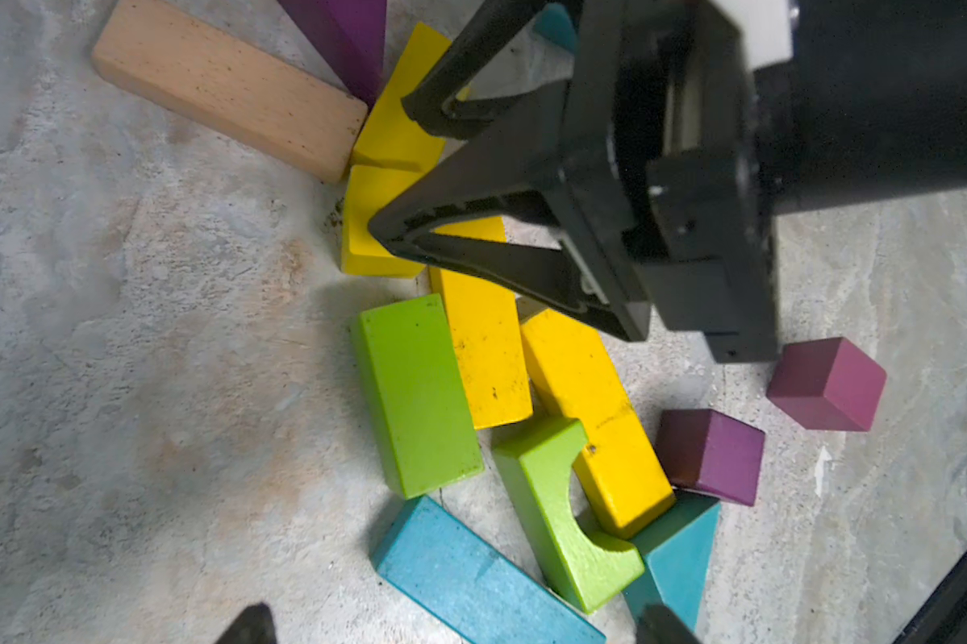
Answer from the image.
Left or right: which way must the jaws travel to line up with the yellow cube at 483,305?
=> Measured against the claw, the yellow cube at 483,305 lies right.
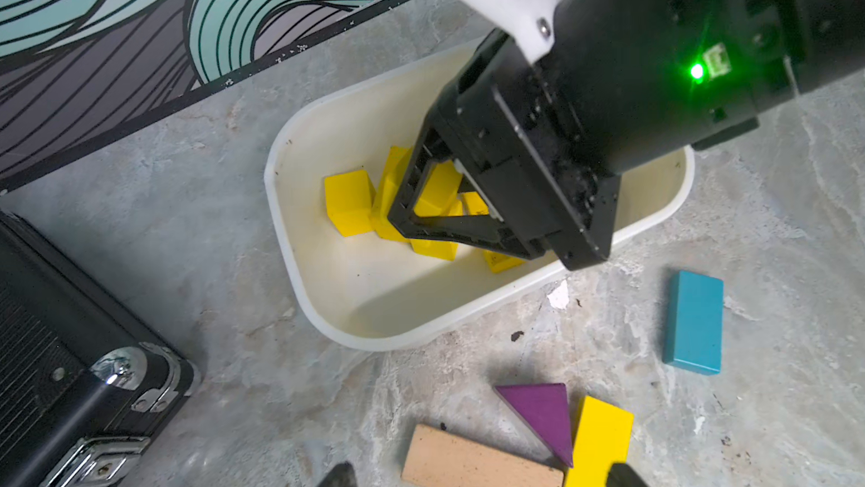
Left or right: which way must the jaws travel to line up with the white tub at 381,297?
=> Measured against the claw, the white tub at 381,297 lies left.
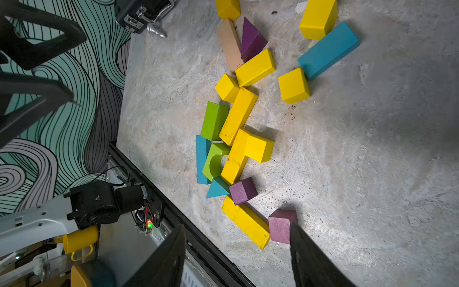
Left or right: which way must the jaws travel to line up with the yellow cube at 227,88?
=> Measured against the claw, the yellow cube at 227,88 lies left.
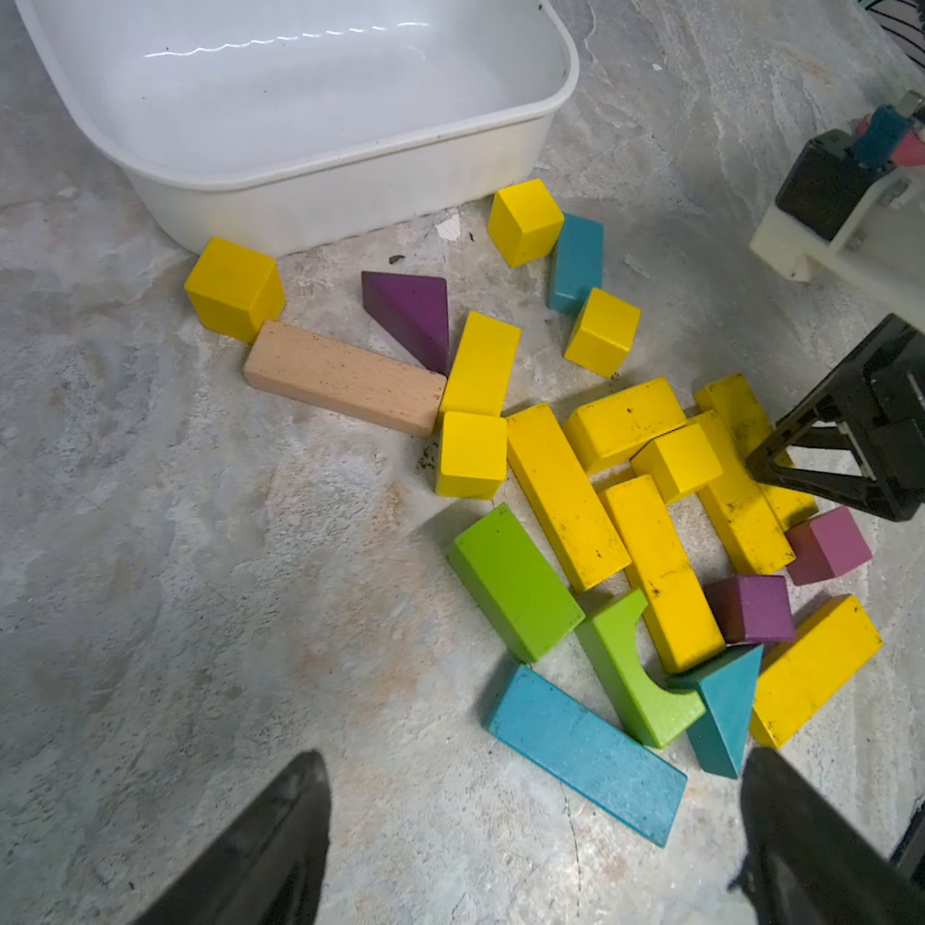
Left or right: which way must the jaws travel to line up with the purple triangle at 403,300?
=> Measured against the claw, the purple triangle at 403,300 lies left.
